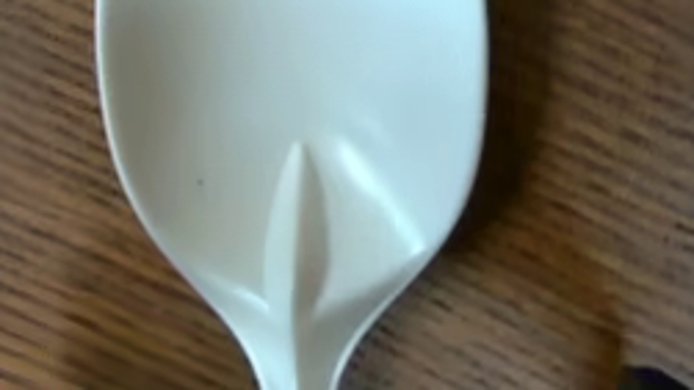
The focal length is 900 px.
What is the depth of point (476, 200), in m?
0.097
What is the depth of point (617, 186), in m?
0.095
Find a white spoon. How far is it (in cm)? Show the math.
Location: (297, 106)
Edge pixels: (106, 130), (482, 130)
Size in the image = 482 - 106 = 376 px
Actual size ~ 3.6 cm
Distance = focal length * actual size / size in the image = 900 * 3.6 / 376 = 8.6 cm
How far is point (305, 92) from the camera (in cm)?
8.4
